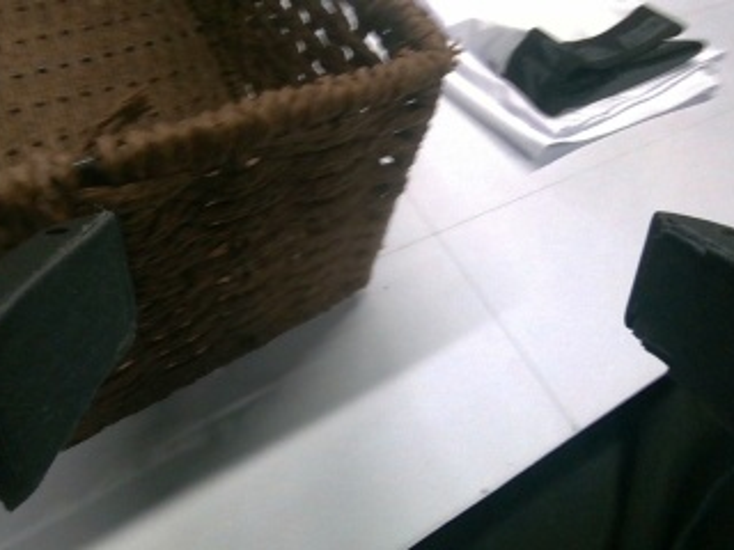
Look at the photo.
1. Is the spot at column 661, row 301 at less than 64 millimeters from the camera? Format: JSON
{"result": false}
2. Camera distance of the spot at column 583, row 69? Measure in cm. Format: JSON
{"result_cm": 29}
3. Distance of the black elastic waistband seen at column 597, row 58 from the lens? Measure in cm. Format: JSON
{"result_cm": 31}
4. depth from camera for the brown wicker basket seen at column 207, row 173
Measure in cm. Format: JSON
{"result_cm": 10}
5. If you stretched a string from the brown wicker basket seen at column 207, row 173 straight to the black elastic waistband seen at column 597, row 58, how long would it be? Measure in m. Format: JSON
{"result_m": 0.29}
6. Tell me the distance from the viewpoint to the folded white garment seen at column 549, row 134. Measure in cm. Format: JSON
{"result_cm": 28}
